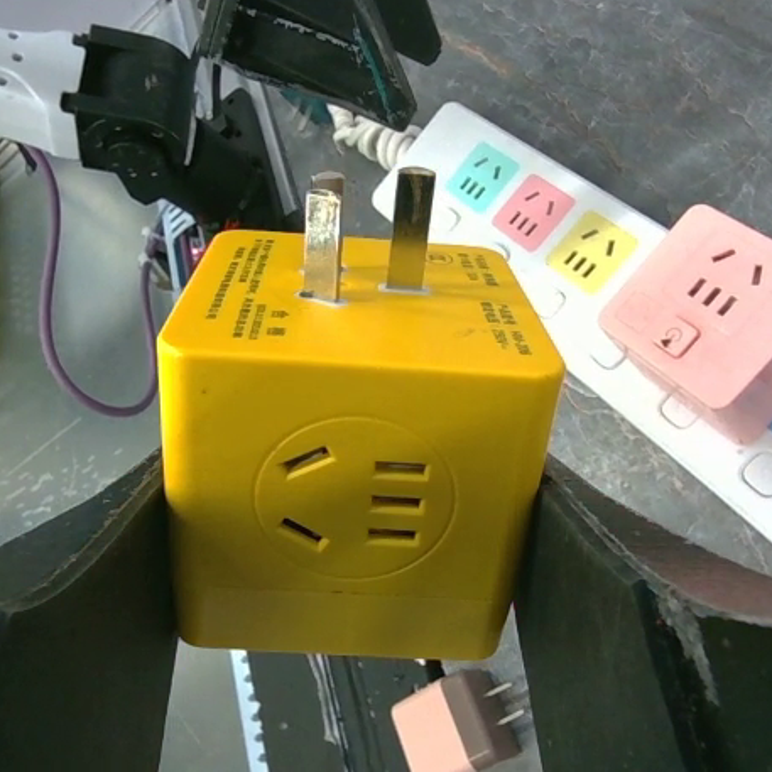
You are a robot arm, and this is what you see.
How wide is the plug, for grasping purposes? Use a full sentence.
From the image, the width of the plug is estimated at 2.3 inches.

